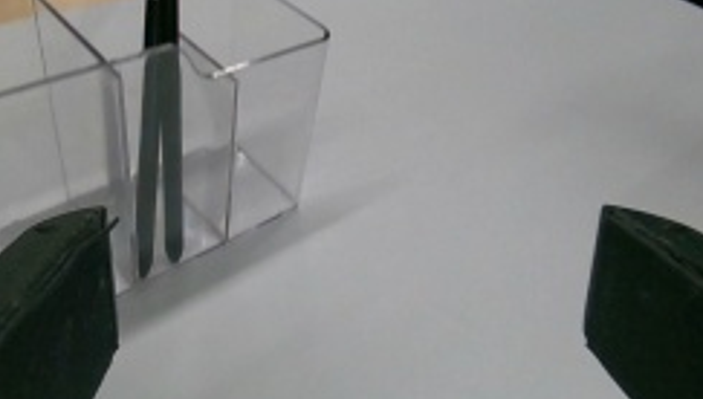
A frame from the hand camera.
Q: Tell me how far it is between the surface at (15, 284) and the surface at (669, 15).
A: 21.5 inches.
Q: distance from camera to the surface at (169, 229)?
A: 8.8 inches.
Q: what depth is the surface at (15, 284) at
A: 2.8 inches.
